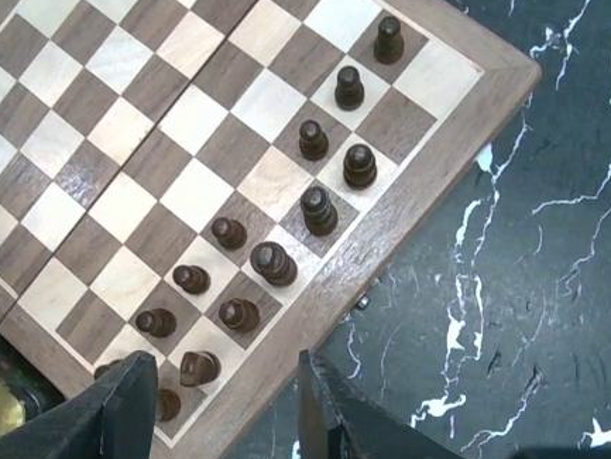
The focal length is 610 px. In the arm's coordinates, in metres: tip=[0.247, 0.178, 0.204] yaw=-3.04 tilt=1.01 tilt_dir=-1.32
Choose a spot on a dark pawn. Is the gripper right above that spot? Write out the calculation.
Dark pawn: at (352, 92)
Going straight down, the gripper lands at: (315, 367)
Offset right in the picture: about 0.026 m
Offset up in the picture: about 0.134 m
Picture right, in the arm's axes = (cos(yaw), sin(yaw)) = (cos(-3.04), sin(-3.04)) = (-0.995, -0.101)
Picture up, in the arm's axes = (-sin(yaw), cos(yaw)) = (0.101, -0.995)
Move = offset right * picture right + offset up * picture up = 0.026 * (-0.995, -0.101) + 0.134 * (0.101, -0.995) = (-0.012, -0.136) m
Goal = tip + move = (0.247, 0.178) + (-0.012, -0.136) = (0.235, 0.042) m
Distance to move = sqrt((-0.012)^2 + (-0.136)^2) = 0.137 m
Lined up (within 0.02 m)? 0.137 >= 0.02, so no
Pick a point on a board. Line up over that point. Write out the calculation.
Board: at (215, 165)
Going straight down, the gripper lands at: (315, 367)
Offset right in the picture: about -0.047 m
Offset up in the picture: about 0.106 m
Picture right, in the arm's axes = (cos(yaw), sin(yaw)) = (cos(-3.04), sin(-3.04)) = (-0.995, -0.101)
Picture up, in the arm's axes = (-sin(yaw), cos(yaw)) = (0.101, -0.995)
Move = offset right * picture right + offset up * picture up = -0.047 * (-0.995, -0.101) + 0.106 * (0.101, -0.995) = (0.057, -0.101) m
Goal = tip + move = (0.247, 0.178) + (0.057, -0.101) = (0.304, 0.077) m
Distance to move = sqrt(0.057^2 + (-0.101)^2) = 0.116 m
Lined up before moving (within 0.02 m)? 0.116 >= 0.02, so no
